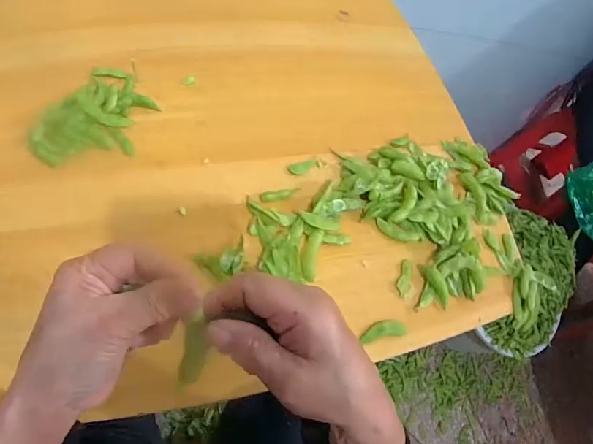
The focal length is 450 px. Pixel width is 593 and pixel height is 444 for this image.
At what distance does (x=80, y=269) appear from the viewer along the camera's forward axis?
22.1 cm

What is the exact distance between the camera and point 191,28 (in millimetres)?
498

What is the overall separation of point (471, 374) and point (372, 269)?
104.1 centimetres

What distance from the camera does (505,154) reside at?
1805 millimetres

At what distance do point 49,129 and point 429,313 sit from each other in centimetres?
41.4

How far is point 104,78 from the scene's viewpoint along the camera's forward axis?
16.37 inches

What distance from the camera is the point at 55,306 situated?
209 mm

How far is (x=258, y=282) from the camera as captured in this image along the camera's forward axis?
0.237m

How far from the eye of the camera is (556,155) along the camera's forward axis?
5.264 feet

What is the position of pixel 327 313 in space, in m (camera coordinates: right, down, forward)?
(0.017, 0.047, 0.229)

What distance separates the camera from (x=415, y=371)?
121.4 centimetres

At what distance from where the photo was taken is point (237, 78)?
1.581ft

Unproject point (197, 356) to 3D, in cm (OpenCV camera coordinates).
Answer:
(-5.4, 7.7, 24.5)

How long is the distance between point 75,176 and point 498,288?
466 millimetres

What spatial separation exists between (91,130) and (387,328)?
1.105ft

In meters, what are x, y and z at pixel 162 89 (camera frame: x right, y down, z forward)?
(-0.138, -0.140, 0.445)
